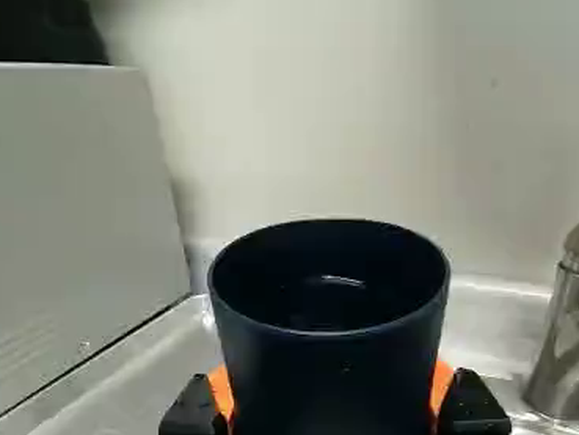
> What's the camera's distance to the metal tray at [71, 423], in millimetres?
371 millimetres.
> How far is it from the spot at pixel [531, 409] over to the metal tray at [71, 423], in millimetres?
458 millimetres.
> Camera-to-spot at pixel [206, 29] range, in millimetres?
521 millimetres.
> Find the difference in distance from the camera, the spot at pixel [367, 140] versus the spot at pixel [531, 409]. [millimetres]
143 millimetres.
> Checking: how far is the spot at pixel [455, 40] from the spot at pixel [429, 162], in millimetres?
118 millimetres.
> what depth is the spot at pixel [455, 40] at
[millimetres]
391 millimetres.
